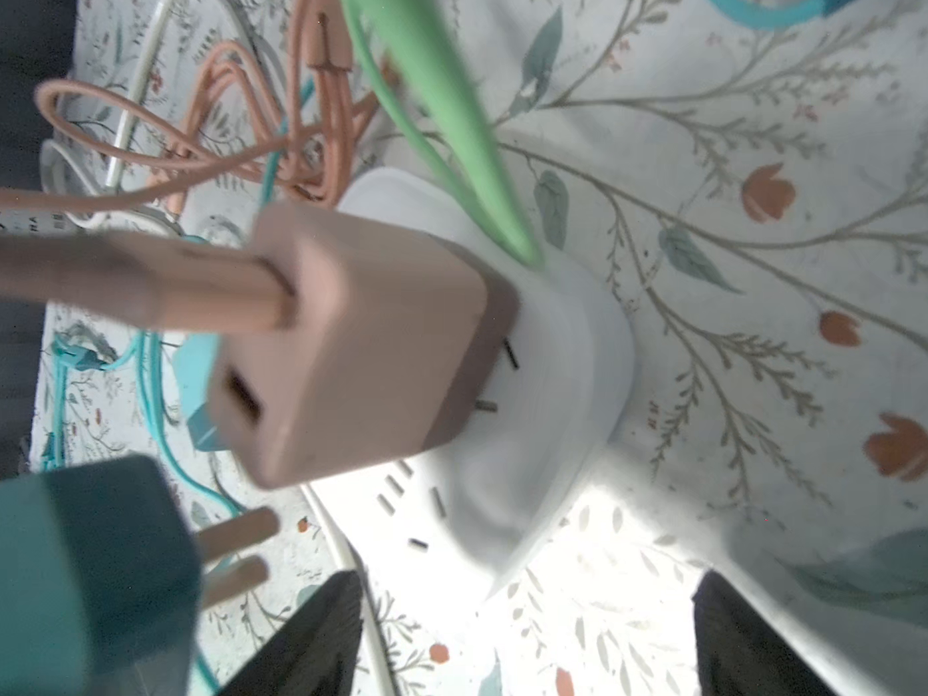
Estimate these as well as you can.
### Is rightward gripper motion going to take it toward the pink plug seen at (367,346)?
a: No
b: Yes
a: No

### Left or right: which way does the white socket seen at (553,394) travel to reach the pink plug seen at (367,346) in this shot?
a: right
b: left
b: left

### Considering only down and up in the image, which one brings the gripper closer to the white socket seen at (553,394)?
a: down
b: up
b: up

